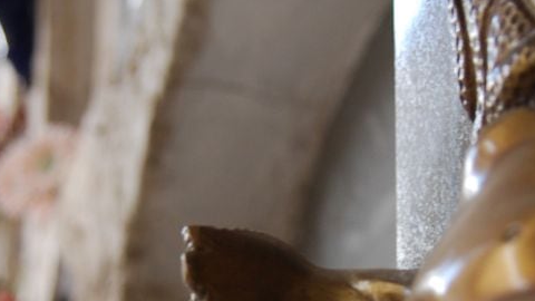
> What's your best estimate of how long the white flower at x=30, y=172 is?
I make the white flower at x=30, y=172 about 0.8 feet.
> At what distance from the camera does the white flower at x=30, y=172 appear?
13.7 feet.
